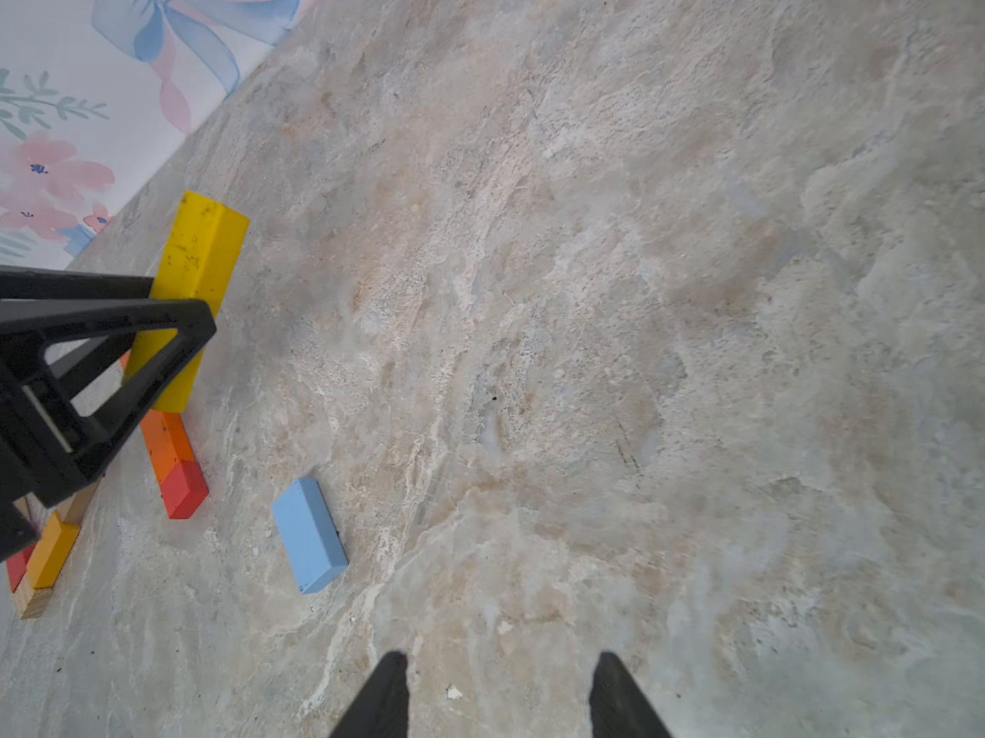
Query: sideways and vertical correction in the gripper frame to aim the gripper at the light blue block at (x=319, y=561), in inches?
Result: In the tool frame, pointing the fingers straight at the light blue block at (x=319, y=561) calls for a shift of 4.4 inches left and 4.3 inches down.
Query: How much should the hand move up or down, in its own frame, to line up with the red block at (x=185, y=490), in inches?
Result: In the end effector's frame, the vertical correction needed to align with the red block at (x=185, y=490) is 4.5 inches down.
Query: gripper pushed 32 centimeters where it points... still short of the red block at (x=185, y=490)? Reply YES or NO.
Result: NO
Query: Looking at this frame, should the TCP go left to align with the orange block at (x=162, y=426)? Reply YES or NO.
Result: YES
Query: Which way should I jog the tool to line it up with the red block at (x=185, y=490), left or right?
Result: Left for the red block at (x=185, y=490).
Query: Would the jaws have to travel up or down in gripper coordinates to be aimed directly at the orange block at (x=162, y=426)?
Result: In the tool frame, pointing straight at the orange block at (x=162, y=426) requires the gripper to move down.
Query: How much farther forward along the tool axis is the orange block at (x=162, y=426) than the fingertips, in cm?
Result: It's 26.6 centimeters.
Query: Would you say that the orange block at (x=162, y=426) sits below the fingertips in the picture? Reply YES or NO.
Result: NO.
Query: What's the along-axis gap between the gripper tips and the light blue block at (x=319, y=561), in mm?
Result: About 146 millimeters.
